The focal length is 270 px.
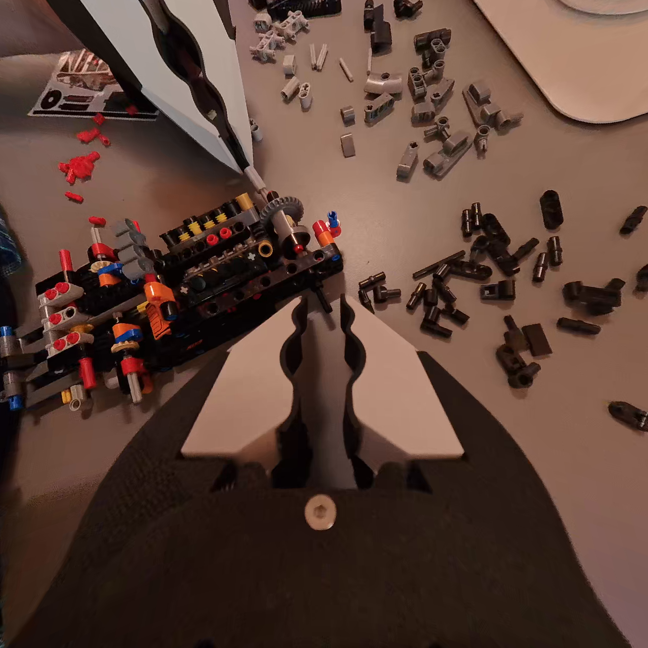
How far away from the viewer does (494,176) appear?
17.0 cm

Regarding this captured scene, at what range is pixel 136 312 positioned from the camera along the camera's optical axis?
15.5 centimetres

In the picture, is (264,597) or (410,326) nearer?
(264,597)

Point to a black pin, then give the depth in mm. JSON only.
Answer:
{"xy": [323, 298], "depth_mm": 157}

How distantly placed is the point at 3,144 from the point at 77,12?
0.218 meters

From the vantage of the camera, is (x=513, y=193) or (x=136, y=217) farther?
(x=136, y=217)

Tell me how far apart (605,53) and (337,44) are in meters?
0.187

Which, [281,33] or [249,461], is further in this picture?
[281,33]

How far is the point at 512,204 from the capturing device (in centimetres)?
16.3

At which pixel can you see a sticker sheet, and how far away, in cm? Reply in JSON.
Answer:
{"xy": [84, 91], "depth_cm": 26.2}

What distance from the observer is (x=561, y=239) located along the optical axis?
153 millimetres

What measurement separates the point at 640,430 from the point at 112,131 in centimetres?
41.1

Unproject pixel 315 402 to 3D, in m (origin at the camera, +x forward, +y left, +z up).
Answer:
(0.150, 0.005, -0.043)

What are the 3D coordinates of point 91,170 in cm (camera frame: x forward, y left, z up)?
(22.9, 19.6, 12.9)

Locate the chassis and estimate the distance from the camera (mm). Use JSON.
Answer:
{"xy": [210, 266], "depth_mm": 146}

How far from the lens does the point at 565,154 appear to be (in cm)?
16.6

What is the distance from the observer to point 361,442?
0.237 ft

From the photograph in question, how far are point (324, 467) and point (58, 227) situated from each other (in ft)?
0.894

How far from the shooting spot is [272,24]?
24.5 centimetres

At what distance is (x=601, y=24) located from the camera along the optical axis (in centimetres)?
18.3
